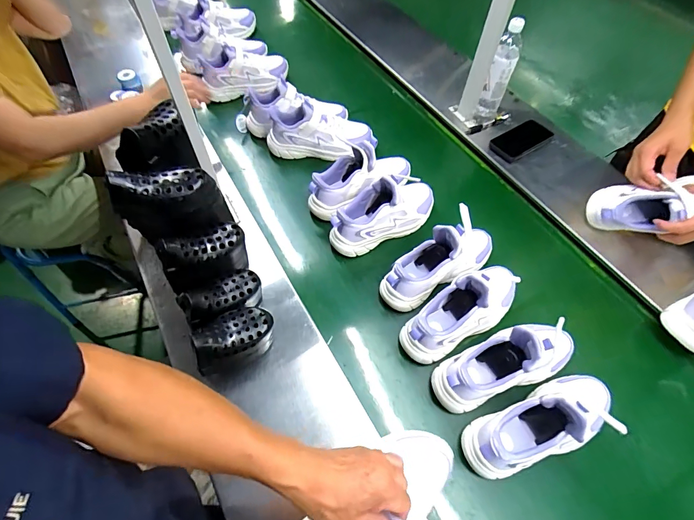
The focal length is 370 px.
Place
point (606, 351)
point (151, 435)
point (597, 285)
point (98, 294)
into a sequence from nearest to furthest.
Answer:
1. point (151, 435)
2. point (606, 351)
3. point (597, 285)
4. point (98, 294)

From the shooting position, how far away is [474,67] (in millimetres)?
851

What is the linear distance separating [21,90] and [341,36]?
33.92 inches

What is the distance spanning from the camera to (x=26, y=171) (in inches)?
34.48

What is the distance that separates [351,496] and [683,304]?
2.212ft

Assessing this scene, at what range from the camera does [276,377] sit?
1.998 ft

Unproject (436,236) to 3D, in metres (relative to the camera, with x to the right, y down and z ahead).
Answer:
(0.159, -0.042, 0.655)

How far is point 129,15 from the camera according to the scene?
53.92 inches

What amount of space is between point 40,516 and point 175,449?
4.27 inches

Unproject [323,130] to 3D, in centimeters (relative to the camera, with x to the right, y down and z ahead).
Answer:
(-5.6, -30.2, 86.0)

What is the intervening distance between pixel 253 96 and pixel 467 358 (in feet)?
2.467

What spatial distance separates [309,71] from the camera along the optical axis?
1.257m

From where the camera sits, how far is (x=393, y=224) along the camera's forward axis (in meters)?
0.750

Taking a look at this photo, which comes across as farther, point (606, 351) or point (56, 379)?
point (606, 351)

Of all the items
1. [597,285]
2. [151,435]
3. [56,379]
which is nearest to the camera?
[56,379]

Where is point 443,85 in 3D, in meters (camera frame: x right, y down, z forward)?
(0.537, -0.969, 2.045)

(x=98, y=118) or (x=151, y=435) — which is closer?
(x=151, y=435)

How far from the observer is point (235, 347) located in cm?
53.9

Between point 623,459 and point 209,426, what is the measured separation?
62.8cm

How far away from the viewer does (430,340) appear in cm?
59.2

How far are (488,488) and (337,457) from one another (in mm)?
320

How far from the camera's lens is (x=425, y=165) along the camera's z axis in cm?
104.5

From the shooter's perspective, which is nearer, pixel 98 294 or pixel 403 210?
pixel 403 210
